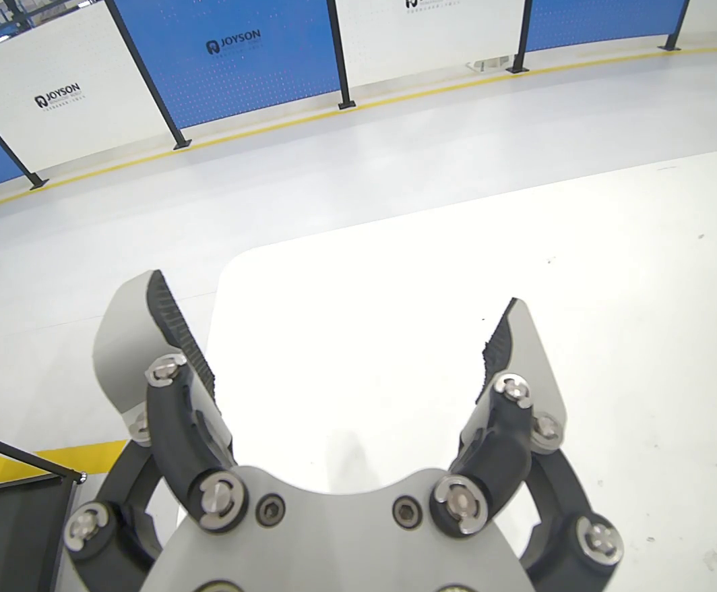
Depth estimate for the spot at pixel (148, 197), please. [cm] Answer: 208.8 cm
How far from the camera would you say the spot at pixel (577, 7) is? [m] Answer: 2.272 m
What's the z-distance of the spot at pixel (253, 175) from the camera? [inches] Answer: 81.4 in
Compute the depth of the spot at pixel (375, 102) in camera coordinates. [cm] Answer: 258.4 cm
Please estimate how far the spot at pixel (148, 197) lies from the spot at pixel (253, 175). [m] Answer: 0.770 m
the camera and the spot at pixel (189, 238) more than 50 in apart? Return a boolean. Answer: True
